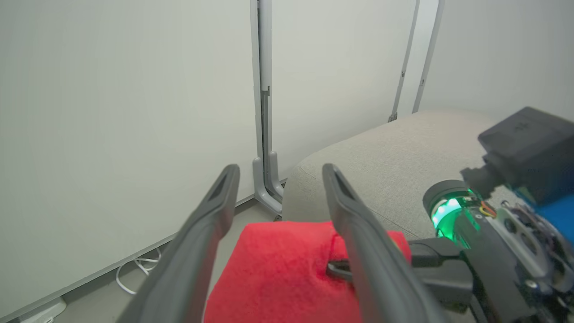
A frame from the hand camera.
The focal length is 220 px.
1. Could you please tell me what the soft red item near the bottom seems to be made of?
Fabric
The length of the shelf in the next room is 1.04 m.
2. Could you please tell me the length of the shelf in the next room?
1.04 m
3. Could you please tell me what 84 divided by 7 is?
12
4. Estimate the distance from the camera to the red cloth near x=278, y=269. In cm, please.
14.5 cm
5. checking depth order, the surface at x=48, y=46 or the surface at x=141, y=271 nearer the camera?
the surface at x=48, y=46
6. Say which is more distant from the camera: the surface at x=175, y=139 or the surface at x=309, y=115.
the surface at x=309, y=115
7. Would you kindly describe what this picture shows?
A wrist-level view shows two grey gripper fingers in front of a red cloth, with another robotic gripper at the right, a rounded beige surface behind, and pale panels and a white cable in the background.
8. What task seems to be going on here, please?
Handling a cloth with grippers
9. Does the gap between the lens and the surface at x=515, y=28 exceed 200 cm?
nope
